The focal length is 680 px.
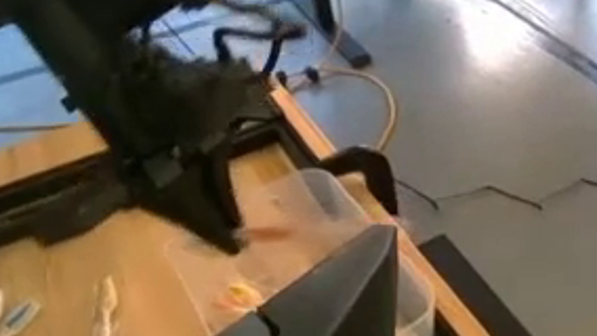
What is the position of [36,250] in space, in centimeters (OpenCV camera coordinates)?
(-23.6, 7.6, 71.1)

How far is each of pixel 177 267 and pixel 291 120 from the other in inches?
8.40

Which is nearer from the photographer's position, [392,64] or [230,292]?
[230,292]

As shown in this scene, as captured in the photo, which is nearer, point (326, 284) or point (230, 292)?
point (326, 284)

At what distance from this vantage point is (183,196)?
476mm

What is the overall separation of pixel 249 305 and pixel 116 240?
0.173 metres

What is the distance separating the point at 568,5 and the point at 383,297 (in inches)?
116.91

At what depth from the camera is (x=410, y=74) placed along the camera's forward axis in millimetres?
2529

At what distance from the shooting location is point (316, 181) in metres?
0.650

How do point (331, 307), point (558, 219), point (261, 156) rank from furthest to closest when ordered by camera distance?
1. point (558, 219)
2. point (261, 156)
3. point (331, 307)

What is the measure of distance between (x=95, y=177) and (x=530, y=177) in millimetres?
1468

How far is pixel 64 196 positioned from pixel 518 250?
1.262 metres

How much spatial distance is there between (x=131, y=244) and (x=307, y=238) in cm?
16.9

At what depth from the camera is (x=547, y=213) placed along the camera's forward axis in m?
1.801

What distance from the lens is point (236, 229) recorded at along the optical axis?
50.7cm

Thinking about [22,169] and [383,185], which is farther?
[22,169]

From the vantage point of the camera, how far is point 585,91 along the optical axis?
87.15 inches

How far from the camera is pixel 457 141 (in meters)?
2.144

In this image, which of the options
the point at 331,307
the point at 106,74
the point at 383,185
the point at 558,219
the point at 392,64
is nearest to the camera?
the point at 331,307

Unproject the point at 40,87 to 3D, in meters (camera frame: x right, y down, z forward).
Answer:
(-0.971, -0.322, 2.928)

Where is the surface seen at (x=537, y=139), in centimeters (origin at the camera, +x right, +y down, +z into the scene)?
(75.1, -8.8, 206.3)

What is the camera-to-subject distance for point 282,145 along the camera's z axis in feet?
2.499

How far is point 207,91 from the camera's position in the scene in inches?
17.56
